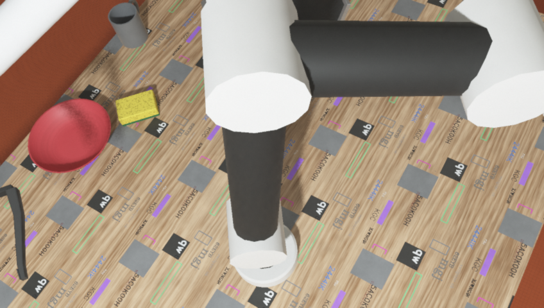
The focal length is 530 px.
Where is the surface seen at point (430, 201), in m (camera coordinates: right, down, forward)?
(0.306, 0.091, 1.016)

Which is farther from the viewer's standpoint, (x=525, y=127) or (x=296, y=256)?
(x=525, y=127)

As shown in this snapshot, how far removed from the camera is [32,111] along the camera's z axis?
2.271m

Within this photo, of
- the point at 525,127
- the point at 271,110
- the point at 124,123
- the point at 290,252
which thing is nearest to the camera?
the point at 271,110

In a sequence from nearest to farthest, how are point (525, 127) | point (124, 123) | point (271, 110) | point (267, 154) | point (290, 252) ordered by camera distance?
point (271, 110)
point (267, 154)
point (290, 252)
point (525, 127)
point (124, 123)

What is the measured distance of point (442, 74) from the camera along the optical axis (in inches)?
19.06

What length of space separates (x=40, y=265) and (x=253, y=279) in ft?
1.436

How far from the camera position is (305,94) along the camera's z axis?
45.7 cm

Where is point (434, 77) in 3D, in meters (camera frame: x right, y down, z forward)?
(0.150, -0.071, 0.485)

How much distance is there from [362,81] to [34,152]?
89.4 cm

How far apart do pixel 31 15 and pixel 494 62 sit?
0.538 m

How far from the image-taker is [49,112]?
1.179 metres

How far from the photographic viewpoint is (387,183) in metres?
1.044

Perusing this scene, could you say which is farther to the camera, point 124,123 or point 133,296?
point 124,123

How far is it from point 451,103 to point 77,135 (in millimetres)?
821

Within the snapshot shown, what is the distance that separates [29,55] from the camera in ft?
7.959

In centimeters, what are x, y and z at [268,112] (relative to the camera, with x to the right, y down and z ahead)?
(-0.3, -3.7, 47.7)

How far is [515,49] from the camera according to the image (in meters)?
0.474

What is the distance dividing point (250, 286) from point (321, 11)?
588 millimetres

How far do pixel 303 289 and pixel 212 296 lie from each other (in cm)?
16.9

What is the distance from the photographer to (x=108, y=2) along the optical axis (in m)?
2.529

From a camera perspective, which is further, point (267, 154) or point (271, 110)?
point (267, 154)

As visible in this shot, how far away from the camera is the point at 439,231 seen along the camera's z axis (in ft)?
3.237
